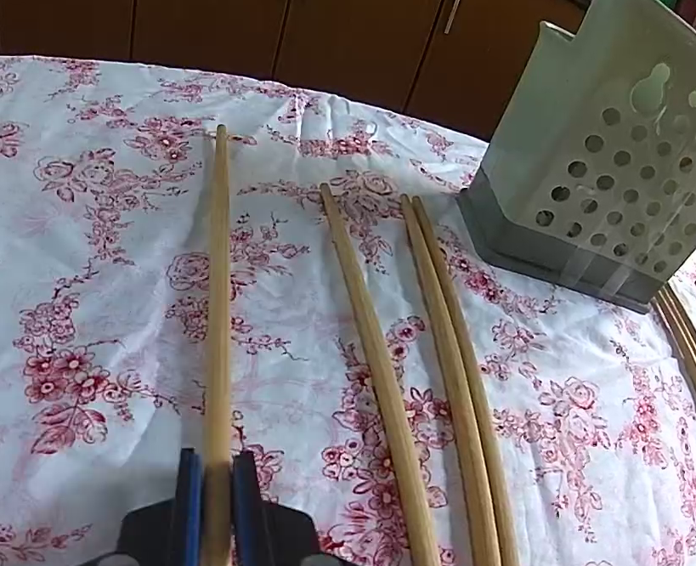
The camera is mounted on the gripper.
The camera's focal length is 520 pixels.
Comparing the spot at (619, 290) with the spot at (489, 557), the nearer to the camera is the spot at (489, 557).
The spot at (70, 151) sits 20.1 cm from the camera.
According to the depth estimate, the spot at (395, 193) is 25.7 cm from the camera.
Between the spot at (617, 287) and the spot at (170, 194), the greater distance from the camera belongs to the spot at (617, 287).
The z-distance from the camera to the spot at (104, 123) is 22.5 cm.
